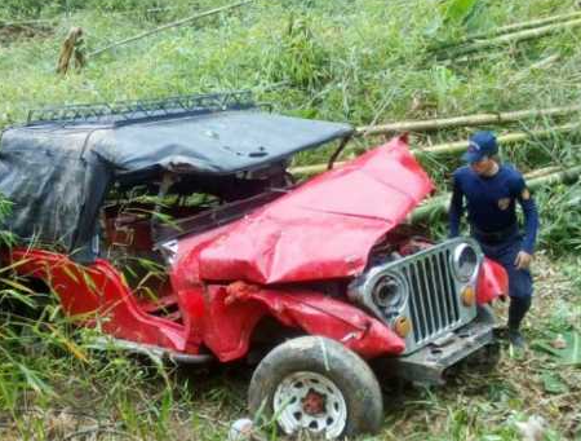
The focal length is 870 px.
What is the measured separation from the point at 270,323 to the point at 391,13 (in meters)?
6.57

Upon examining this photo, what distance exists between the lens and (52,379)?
4.57 metres

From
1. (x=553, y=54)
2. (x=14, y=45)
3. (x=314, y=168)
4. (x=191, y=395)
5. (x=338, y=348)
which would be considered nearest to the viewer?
(x=338, y=348)

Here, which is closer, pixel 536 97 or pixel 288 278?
pixel 288 278

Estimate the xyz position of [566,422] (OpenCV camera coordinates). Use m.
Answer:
(1.48, 1.08, 4.69)

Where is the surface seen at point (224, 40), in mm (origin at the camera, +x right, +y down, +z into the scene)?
(-831, -2240, 10829)

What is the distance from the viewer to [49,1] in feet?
52.4

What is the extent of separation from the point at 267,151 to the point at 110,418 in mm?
1898

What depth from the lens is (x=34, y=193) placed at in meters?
5.42

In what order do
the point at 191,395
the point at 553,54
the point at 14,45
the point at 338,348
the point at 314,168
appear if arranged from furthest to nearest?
the point at 14,45 → the point at 553,54 → the point at 314,168 → the point at 191,395 → the point at 338,348

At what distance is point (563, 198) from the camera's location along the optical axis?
7.42 metres

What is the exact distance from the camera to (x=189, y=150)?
4986 mm

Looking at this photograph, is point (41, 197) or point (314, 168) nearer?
point (41, 197)

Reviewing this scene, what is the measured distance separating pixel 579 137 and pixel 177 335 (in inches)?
182

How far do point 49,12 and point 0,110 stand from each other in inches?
303

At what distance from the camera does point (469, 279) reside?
16.7ft

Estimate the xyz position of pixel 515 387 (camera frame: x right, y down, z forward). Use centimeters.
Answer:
(131, 97, 508)

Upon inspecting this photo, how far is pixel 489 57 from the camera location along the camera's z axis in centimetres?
922

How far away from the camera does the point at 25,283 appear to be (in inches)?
226

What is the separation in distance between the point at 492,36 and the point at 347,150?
2.43 m

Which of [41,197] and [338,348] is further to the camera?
[41,197]

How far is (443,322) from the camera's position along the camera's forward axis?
16.1 ft

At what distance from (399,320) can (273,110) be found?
389 centimetres
